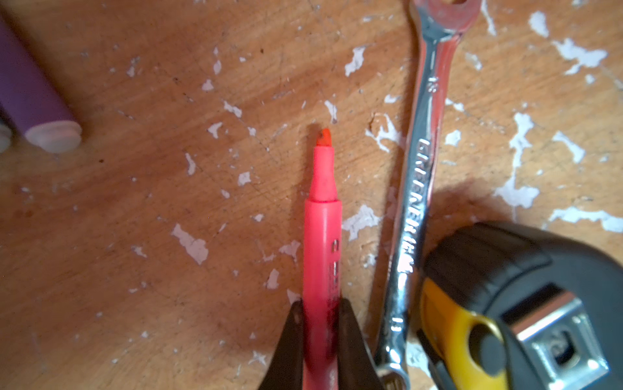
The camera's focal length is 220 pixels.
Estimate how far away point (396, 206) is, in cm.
9.3
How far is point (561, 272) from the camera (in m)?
0.062
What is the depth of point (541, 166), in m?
0.090
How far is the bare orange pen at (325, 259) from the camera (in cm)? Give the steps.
Actual size ≈ 1.4 cm
Endpoints: (303, 259), (339, 259)
Size in pixels = 339 - 303 = 36 px
Distance from the camera = focal length · actual size / size in pixels = 220 · 1.4 / 36 = 8.6 cm
